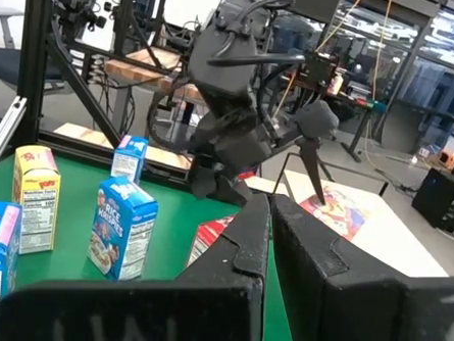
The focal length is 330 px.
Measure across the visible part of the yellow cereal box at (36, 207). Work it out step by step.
Actual span ≈ 13.8 cm
Edge pixels: (36, 146), (36, 251)
Span in the image = 251 - 146 = 105 px
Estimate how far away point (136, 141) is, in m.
0.56
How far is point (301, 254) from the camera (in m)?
0.07
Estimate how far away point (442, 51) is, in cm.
465.0
